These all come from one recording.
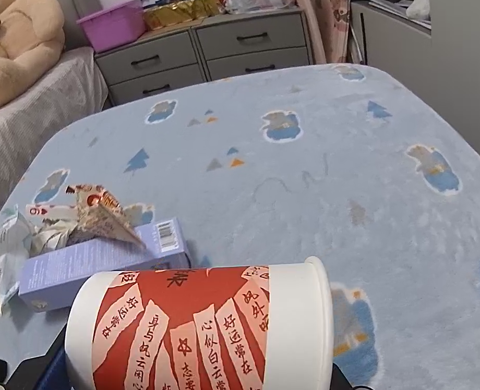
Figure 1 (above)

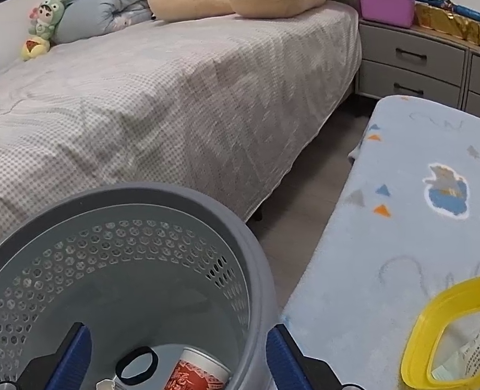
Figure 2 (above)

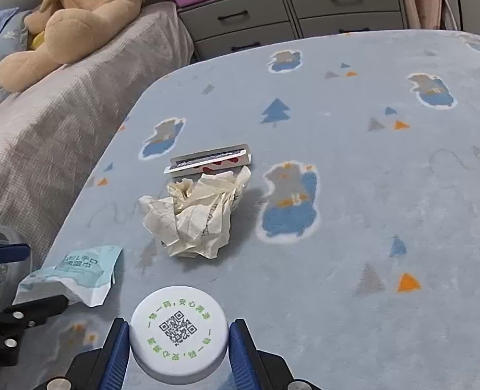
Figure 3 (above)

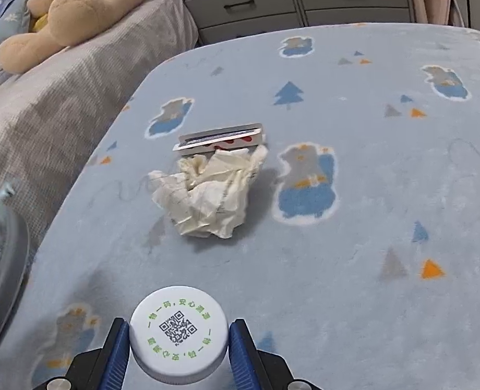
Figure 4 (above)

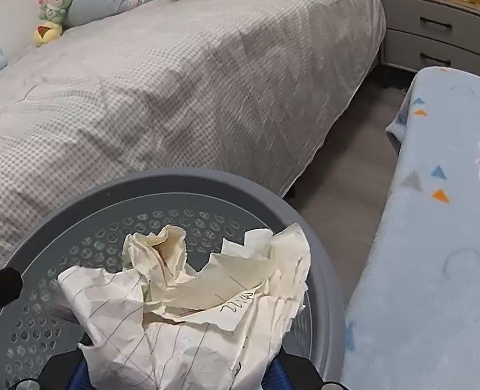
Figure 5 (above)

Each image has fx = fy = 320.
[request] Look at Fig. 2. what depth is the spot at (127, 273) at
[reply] 327 mm.
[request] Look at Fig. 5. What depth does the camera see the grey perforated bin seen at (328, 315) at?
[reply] 143 mm.
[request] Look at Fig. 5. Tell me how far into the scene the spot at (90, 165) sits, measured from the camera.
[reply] 322 mm.
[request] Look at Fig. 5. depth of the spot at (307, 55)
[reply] 629 mm.
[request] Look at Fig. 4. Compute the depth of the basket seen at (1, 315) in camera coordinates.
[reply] 211 mm.
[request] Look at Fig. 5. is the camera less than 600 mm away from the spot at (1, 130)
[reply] Yes.
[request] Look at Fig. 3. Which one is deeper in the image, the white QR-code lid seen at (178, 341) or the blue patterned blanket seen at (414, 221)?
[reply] The blue patterned blanket.
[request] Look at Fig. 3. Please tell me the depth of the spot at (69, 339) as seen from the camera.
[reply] 219 mm.
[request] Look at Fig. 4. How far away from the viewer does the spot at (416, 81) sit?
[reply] 320 mm.
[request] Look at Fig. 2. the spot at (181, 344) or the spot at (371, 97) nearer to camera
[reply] The spot at (181, 344).
